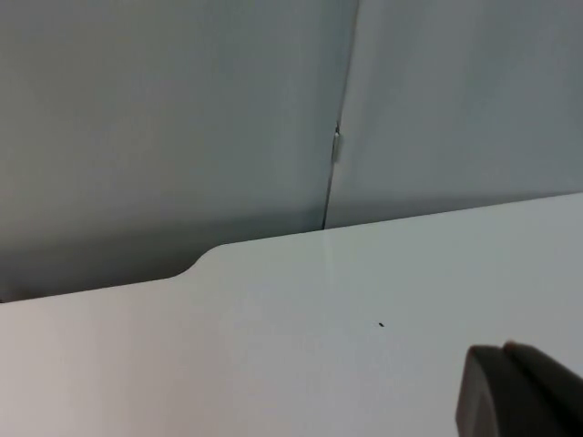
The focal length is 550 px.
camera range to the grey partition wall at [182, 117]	49.0 cm
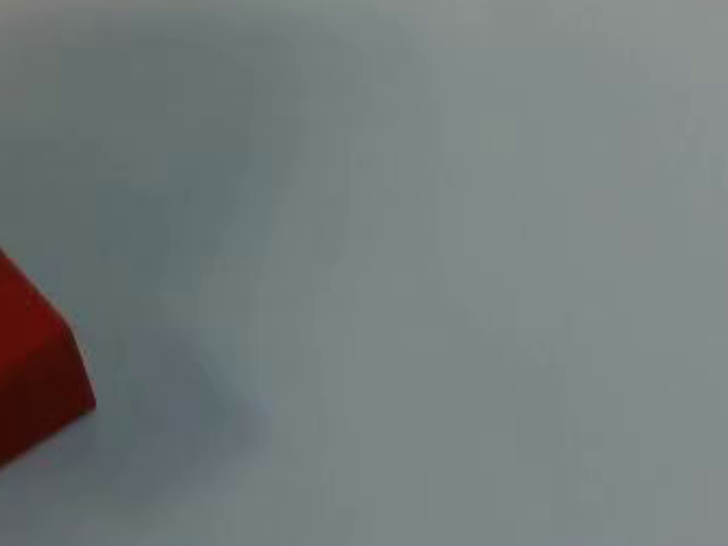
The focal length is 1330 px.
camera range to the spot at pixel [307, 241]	50.5 cm
